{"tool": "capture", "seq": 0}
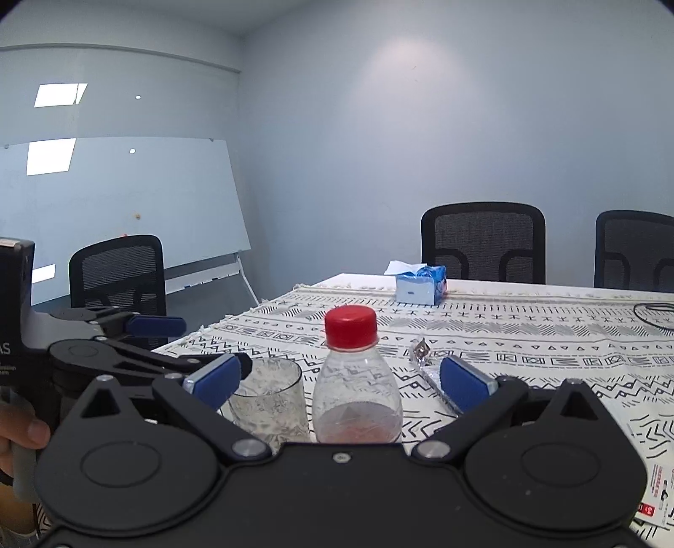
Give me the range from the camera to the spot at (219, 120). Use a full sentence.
From the look of it, the spot at (219, 120) is 2.12 m from the camera.
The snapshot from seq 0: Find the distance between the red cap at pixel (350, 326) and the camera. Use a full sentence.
The distance from the camera to the red cap at pixel (350, 326) is 0.19 m.
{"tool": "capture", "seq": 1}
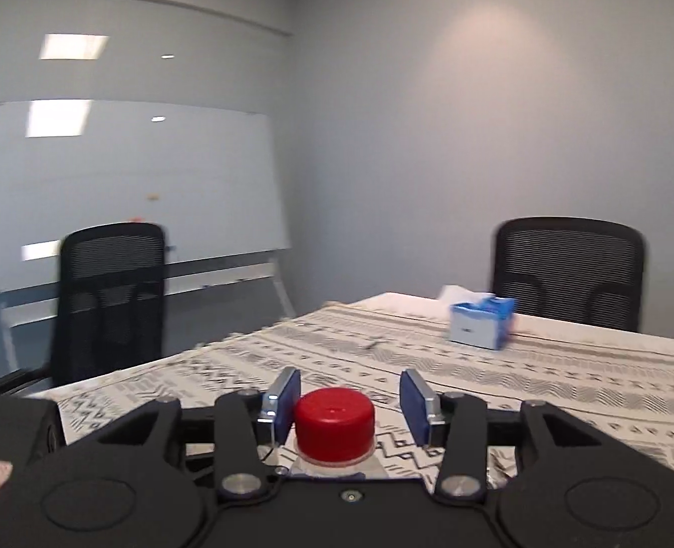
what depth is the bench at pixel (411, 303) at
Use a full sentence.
From where the picture was taken, the bench at pixel (411, 303) is about 1.00 m away.
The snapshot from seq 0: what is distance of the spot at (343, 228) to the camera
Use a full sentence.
The spot at (343, 228) has a depth from the camera of 2.02 m.
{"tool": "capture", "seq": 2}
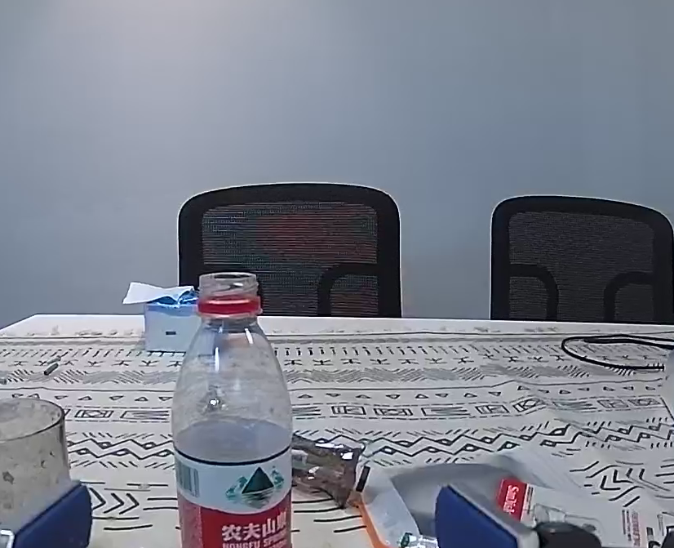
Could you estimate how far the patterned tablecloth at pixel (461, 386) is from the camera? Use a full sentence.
In camera coordinates, the patterned tablecloth at pixel (461, 386) has a depth of 0.71 m.
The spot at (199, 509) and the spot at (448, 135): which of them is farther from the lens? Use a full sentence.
Measured from the camera, the farther of the spot at (199, 509) and the spot at (448, 135) is the spot at (448, 135).
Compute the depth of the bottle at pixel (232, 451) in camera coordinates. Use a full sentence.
The bottle at pixel (232, 451) lies at roughly 0.29 m from the camera.
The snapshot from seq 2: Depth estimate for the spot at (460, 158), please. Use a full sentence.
Along the camera's viewing axis, the spot at (460, 158) is 1.87 m out.
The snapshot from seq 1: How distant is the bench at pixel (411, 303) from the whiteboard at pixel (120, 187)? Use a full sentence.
Going straight from the whiteboard at pixel (120, 187) to the bench at pixel (411, 303) covers 1.46 m.
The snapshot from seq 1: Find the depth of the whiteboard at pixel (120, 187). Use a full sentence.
The whiteboard at pixel (120, 187) is at a depth of 1.57 m.
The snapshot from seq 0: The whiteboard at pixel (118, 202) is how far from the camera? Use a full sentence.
In camera coordinates, the whiteboard at pixel (118, 202) has a depth of 1.44 m.
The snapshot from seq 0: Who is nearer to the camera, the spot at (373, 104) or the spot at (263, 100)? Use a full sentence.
Looking at the spot at (373, 104) and the spot at (263, 100), what sits nearer the lens is the spot at (373, 104).
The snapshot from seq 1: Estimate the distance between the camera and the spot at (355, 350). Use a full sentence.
Along the camera's viewing axis, the spot at (355, 350) is 0.68 m out.
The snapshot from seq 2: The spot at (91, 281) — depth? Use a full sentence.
Along the camera's viewing axis, the spot at (91, 281) is 1.90 m out.
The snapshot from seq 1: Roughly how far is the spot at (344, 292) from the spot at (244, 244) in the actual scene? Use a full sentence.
The 3D distance between the spot at (344, 292) and the spot at (244, 244) comes to 0.65 m.
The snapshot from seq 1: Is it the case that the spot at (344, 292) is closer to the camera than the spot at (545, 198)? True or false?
false
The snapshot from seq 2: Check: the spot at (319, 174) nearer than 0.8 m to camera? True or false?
false
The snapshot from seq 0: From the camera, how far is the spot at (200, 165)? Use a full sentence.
The spot at (200, 165) is at a depth of 1.93 m.
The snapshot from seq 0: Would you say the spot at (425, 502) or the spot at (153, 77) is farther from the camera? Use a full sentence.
Of the spot at (425, 502) and the spot at (153, 77), the one farther from the camera is the spot at (153, 77).
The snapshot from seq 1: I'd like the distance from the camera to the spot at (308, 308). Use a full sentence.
The z-distance from the camera to the spot at (308, 308) is 2.44 m.
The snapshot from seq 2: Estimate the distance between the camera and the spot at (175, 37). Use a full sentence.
The camera's distance to the spot at (175, 37) comes out to 1.83 m.
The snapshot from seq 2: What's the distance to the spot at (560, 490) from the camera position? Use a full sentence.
The camera is separated from the spot at (560, 490) by 0.43 m.
